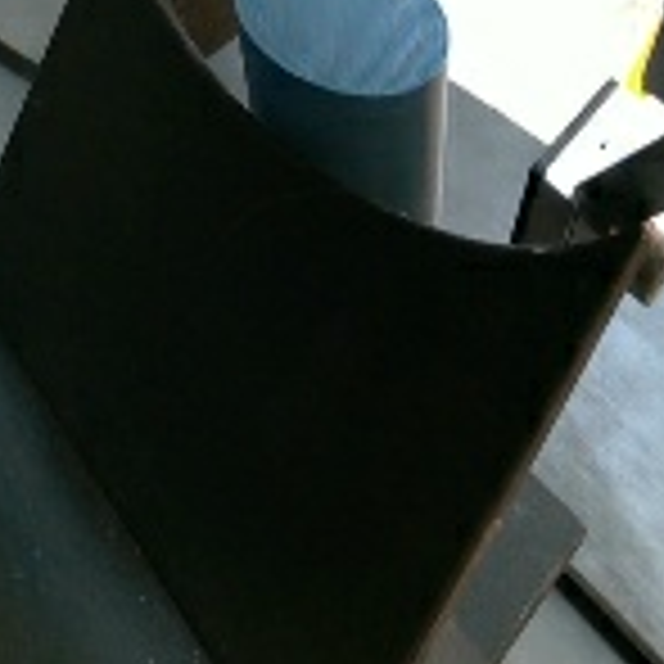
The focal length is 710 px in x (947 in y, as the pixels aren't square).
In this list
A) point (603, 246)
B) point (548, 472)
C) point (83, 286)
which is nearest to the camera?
point (603, 246)

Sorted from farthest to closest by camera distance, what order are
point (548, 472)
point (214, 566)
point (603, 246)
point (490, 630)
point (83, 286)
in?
point (548, 472) → point (490, 630) → point (83, 286) → point (214, 566) → point (603, 246)

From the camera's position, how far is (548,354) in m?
0.094

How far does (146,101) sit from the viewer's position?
0.438 ft

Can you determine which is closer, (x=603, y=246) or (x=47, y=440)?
(x=603, y=246)

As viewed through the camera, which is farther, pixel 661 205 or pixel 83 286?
pixel 83 286

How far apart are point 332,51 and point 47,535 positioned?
7.3 cm

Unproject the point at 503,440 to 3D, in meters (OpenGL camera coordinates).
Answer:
(0.023, -0.011, -0.095)

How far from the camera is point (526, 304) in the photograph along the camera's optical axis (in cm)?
9.6

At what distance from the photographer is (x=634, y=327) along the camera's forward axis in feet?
1.248

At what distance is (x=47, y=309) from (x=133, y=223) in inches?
0.98

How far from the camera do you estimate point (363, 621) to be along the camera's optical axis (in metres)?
0.102

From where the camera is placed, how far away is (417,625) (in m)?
0.098

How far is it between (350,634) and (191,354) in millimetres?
44

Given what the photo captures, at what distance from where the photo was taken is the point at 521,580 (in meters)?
0.177

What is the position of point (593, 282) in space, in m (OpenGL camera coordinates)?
(0.034, 0.005, -0.093)

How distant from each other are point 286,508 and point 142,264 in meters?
0.046

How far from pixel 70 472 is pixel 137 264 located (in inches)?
1.21

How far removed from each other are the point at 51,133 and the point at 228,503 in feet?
0.246

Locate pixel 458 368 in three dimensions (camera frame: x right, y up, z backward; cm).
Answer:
(1.7, -0.4, -9.9)

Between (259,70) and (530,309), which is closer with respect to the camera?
(530,309)

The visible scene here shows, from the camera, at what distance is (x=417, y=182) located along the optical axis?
12.1 cm

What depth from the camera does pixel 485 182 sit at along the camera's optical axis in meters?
0.440
